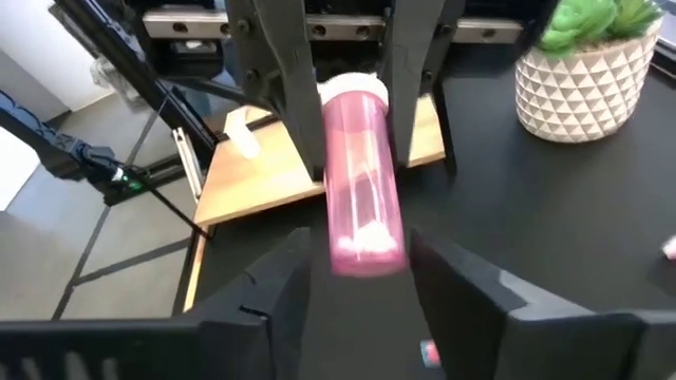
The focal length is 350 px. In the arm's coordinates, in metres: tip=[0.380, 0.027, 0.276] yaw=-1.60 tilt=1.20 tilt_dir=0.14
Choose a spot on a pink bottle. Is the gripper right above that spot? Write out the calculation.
Pink bottle: pixel (362, 202)
Going straight down, the gripper lands at: (369, 247)
Gap right in the image ≈ 0.003 m
Gap up in the image ≈ 0.005 m
Image right, in the arm's axes = (cos(yaw), sin(yaw)) = (cos(-1.60), sin(-1.60)) = (-0.029, -1.000)
Image up, in the arm's axes = (-sin(yaw), cos(yaw)) = (1.000, -0.029)
Move = gap right × image right + gap up × image up = 0.003 × (-0.029, -1.000) + 0.005 × (1.000, -0.029) = (0.005, -0.003) m
New position = tip + move = (0.380, 0.027) + (0.005, -0.003) = (0.385, 0.024) m
Distance to move = √(0.005² + (-0.003)²) = 0.006 m
Lined up (within 0.02 m)? 0.006 < 0.02, so yes
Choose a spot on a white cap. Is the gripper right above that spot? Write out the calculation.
White cap: pixel (349, 82)
Going straight down, the gripper lands at: (369, 247)
Gap right in the image ≈ 0.007 m (as if seen from straight overhead; perspective puts the point's pixel left of the landing spot)
Gap up in the image ≈ 0.044 m
Image right, in the arm's axes = (cos(yaw), sin(yaw)) = (cos(-1.60), sin(-1.60)) = (-0.029, -1.000)
Image up, in the arm's axes = (-sin(yaw), cos(yaw)) = (1.000, -0.029)
Move = gap right × image right + gap up × image up = 0.007 × (-0.029, -1.000) + 0.044 × (1.000, -0.029) = (0.044, -0.008) m
New position = tip + move = (0.380, 0.027) + (0.044, -0.008) = (0.424, 0.019) m
Distance to move = √(0.044² + (-0.008)²) = 0.045 m
Lined up (within 0.02 m)? 0.045 ≥ 0.02, so no
